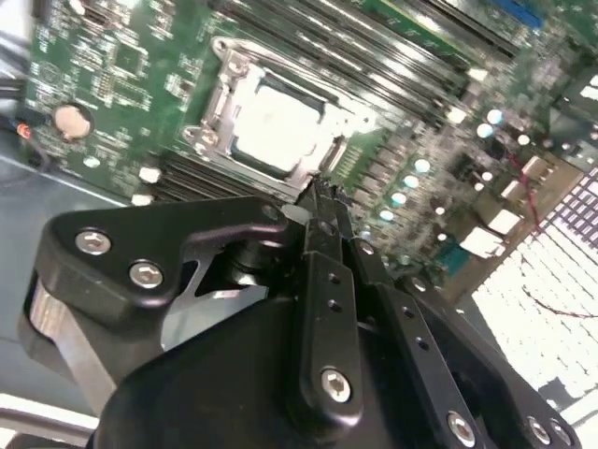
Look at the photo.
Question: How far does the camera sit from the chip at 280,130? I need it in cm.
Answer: 22.1 centimeters.

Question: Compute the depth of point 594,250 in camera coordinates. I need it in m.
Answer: 0.185 meters.

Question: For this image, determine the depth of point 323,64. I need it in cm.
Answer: 20.8 centimeters.

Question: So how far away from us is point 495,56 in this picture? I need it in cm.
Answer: 20.1 centimeters.

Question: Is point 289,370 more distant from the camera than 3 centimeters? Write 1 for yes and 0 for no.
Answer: 1

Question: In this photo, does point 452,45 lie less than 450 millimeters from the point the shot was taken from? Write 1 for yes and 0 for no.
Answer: 1

